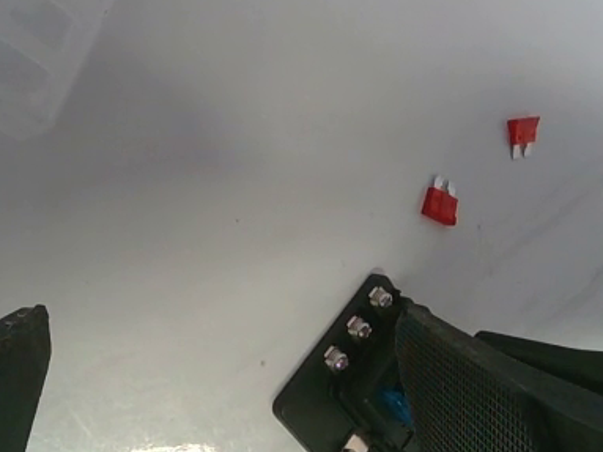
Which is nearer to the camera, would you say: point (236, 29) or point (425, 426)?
point (425, 426)
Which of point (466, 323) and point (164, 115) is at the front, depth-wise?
point (164, 115)
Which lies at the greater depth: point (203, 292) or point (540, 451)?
point (203, 292)
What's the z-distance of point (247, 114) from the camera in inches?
8.3
